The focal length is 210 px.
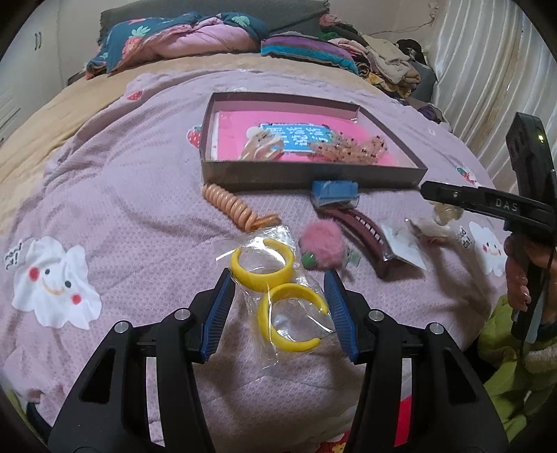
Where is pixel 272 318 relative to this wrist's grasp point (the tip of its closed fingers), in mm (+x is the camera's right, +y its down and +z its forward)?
(-2, 12, -34)

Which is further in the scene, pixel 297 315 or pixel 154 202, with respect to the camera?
pixel 154 202

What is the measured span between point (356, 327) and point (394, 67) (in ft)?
6.597

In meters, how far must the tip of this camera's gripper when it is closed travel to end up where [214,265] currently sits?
0.059

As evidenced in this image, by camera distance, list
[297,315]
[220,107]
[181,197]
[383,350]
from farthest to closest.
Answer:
[220,107] → [181,197] → [297,315] → [383,350]

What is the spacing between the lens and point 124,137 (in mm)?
255

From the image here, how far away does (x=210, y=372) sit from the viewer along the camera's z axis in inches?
4.29

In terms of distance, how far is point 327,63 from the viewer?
99.2 cm

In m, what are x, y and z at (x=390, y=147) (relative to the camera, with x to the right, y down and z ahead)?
(0.200, -0.132, 0.327)

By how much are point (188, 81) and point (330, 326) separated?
0.603m

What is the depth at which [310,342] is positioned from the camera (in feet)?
0.293

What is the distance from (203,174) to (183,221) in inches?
2.04

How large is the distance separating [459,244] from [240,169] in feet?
0.988

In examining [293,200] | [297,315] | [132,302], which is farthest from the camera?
[293,200]

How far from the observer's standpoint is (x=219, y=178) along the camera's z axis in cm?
19.9

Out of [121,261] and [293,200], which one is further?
[293,200]

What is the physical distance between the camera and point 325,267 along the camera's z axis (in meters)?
0.168

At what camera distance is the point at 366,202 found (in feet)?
0.772

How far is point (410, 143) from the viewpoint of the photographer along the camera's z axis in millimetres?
396

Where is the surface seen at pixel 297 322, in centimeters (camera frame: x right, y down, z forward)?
(1.0, 5.0, 9.8)

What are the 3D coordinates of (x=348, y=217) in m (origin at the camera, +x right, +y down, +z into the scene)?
(0.067, -0.004, 0.195)

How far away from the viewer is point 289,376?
114mm

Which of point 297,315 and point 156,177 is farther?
point 156,177

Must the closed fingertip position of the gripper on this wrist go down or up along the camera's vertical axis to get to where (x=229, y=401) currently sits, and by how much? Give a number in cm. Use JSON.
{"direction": "down", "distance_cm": 8.0}

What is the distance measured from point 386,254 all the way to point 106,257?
0.244 metres

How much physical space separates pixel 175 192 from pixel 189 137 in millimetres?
116

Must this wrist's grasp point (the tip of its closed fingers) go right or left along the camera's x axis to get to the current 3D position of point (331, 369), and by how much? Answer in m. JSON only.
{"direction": "right", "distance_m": 0.038}
